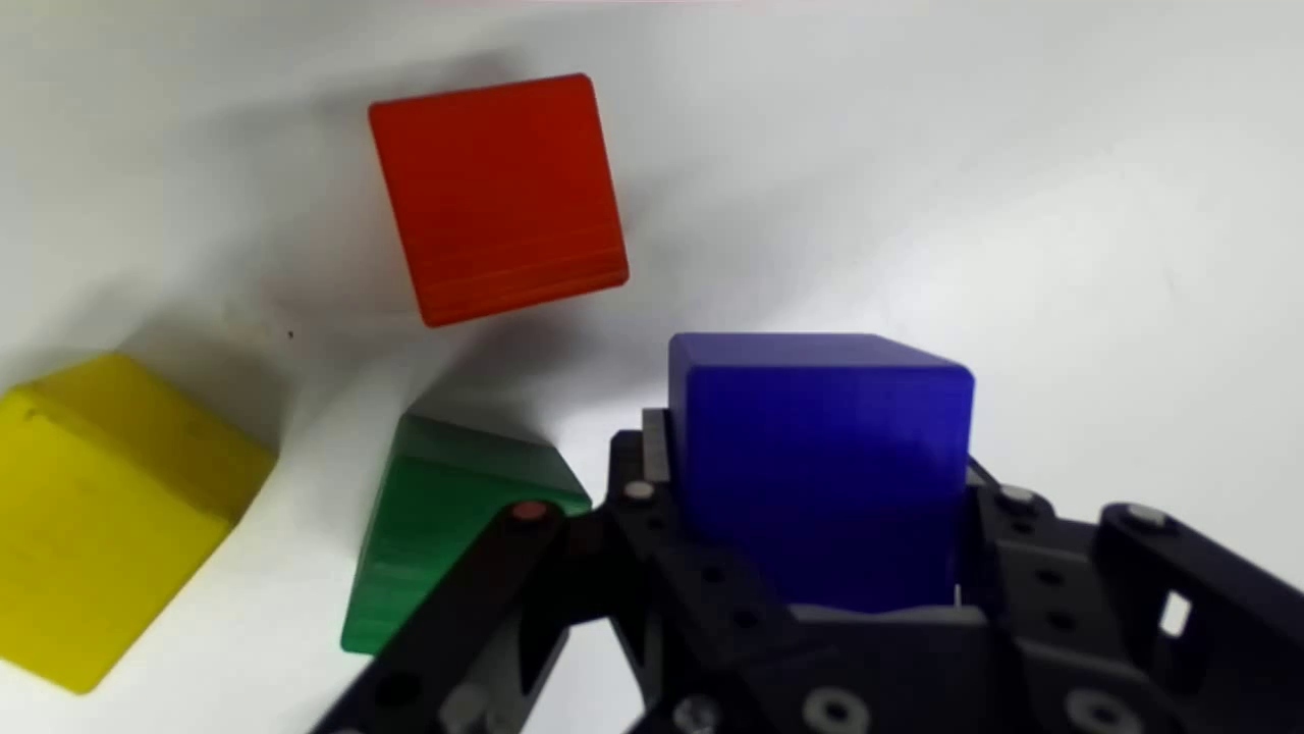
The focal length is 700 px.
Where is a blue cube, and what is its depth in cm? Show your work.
Position in the image: (817, 416)
Opposite edges: (676, 471), (964, 473)
Apparent size = sqrt((964 - 676)^2 + (473 - 471)^2) = 288 px
Actual size: about 5.1 cm
Depth = focal length * actual size / apparent size = 700 * 5.1 / 288 = 12.4 cm
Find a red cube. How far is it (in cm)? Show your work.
Position in the image: (491, 151)
Opposite edges: (478, 89), (522, 307)
Apparent size = sqrt((522 - 478)^2 + (307 - 89)^2) = 222 px
Actual size: about 4.8 cm
Depth = focal length * actual size / apparent size = 700 * 4.8 / 222 = 15.1 cm
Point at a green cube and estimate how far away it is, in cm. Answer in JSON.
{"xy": [459, 472], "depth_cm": 16.5}
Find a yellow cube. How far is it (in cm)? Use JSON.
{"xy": [133, 475], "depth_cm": 14.4}
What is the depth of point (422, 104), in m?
0.149
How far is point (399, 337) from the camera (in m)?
0.203
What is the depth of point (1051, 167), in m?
0.260
